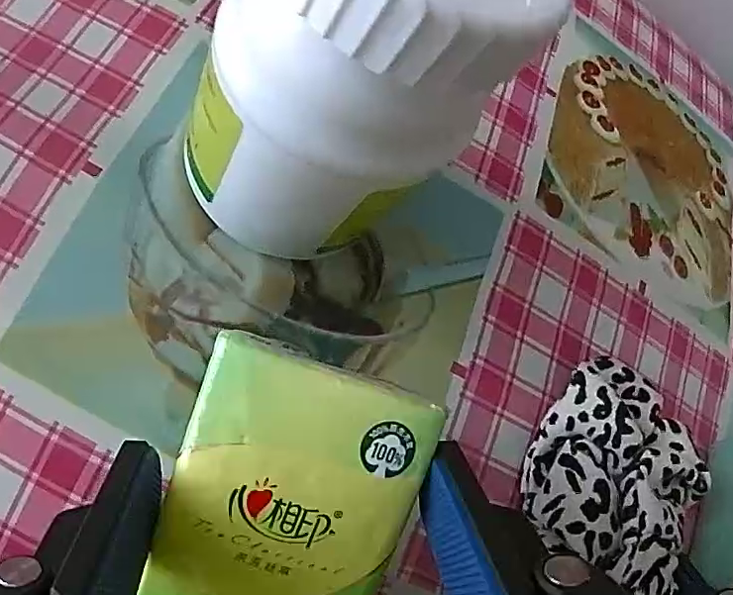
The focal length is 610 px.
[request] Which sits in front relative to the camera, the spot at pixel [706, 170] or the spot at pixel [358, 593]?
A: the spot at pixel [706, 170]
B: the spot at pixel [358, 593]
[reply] B: the spot at pixel [358, 593]
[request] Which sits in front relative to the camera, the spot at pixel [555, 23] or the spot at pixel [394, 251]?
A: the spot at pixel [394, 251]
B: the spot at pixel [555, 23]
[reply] B: the spot at pixel [555, 23]
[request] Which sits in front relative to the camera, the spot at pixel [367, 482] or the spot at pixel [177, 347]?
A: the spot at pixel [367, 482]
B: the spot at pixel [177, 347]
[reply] A: the spot at pixel [367, 482]
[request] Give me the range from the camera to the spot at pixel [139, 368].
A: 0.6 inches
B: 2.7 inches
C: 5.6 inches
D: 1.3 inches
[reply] C: 5.6 inches
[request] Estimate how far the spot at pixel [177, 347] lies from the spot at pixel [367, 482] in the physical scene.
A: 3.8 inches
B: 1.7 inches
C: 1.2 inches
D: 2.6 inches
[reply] D: 2.6 inches
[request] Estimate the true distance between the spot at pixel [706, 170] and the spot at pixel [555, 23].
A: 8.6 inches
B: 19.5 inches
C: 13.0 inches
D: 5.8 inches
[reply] A: 8.6 inches
